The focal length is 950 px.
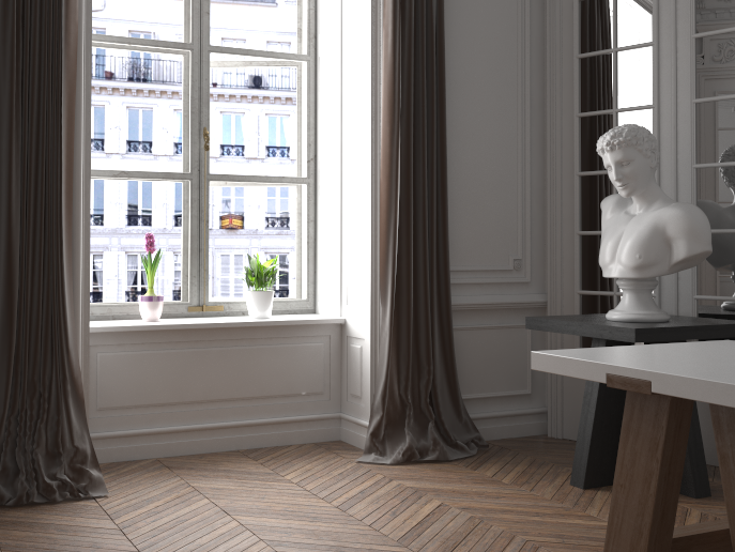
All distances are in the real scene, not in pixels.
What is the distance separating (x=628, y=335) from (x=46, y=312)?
2.54 m

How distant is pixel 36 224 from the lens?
4193 mm

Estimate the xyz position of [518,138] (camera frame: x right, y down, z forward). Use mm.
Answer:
(877, -801, 5494)

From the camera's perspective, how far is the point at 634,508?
2837mm

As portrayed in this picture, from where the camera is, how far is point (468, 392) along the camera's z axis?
17.6 ft

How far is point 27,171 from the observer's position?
13.8 feet

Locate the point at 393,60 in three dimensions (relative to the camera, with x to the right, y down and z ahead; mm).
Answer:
(137, -1146, 4977)

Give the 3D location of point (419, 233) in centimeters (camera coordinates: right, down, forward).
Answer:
(28, -23, 505)

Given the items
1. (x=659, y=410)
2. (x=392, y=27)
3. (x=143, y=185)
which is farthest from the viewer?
(x=143, y=185)

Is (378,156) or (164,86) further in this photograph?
(164,86)

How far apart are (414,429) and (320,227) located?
1.36m

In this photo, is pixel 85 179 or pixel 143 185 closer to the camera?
pixel 85 179

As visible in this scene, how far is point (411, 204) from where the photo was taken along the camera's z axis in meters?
4.99

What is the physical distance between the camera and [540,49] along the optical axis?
18.2 feet

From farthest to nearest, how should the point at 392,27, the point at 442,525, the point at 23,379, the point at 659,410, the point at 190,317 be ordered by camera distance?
the point at 190,317 > the point at 392,27 > the point at 23,379 > the point at 442,525 > the point at 659,410

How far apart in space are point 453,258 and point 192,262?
146 centimetres

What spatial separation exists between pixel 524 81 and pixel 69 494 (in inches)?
132

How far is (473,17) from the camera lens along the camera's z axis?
210 inches

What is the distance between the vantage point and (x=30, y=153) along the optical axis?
4.16 metres

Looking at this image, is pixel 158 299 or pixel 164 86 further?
pixel 164 86

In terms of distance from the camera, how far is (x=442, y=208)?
5116 mm

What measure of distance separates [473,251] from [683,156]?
1.23 meters

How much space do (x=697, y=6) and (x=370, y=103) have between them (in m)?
1.74
